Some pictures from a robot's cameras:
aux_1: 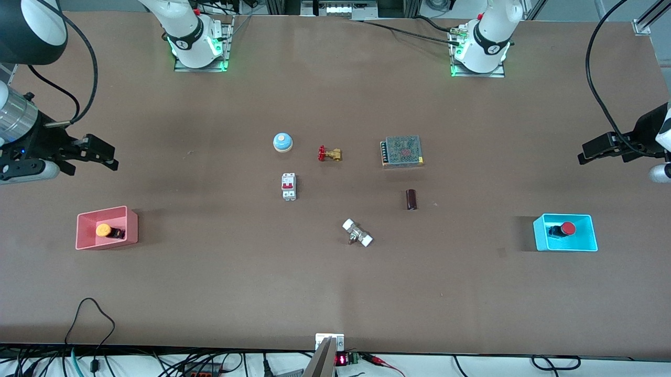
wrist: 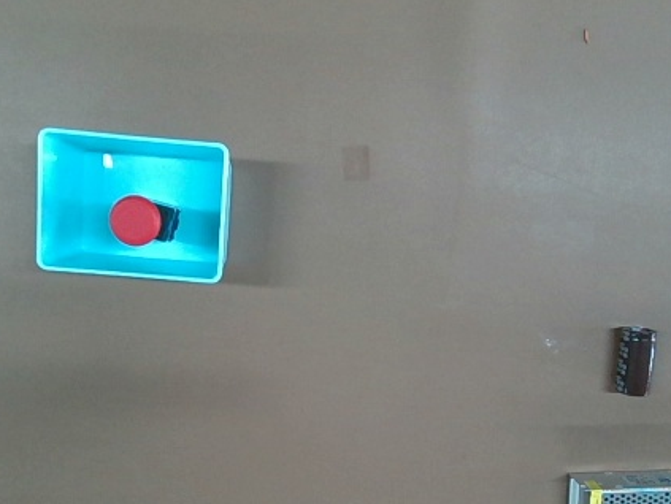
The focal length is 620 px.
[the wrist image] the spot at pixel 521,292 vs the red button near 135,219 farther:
spot at pixel 521,292
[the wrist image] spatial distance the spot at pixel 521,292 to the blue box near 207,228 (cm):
29.2
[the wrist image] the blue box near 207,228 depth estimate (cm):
55.4
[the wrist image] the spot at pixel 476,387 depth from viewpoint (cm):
57.1
